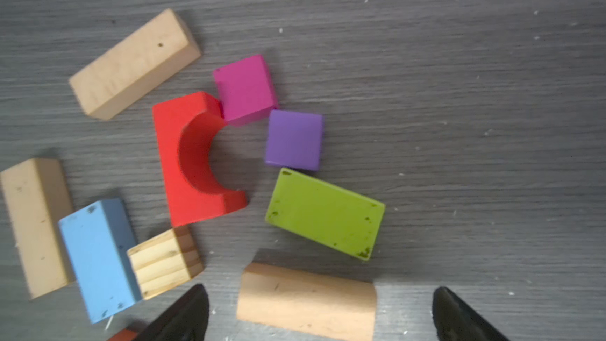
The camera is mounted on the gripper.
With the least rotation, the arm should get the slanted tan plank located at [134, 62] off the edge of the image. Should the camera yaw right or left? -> right
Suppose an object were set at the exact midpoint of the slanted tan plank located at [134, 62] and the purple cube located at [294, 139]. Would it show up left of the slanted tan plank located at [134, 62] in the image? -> no
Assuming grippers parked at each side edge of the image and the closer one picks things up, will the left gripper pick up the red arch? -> yes
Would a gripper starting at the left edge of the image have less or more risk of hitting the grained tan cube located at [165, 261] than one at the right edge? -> more
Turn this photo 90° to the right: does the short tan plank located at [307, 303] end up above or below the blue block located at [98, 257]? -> below
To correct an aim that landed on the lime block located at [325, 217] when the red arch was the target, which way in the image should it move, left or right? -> left
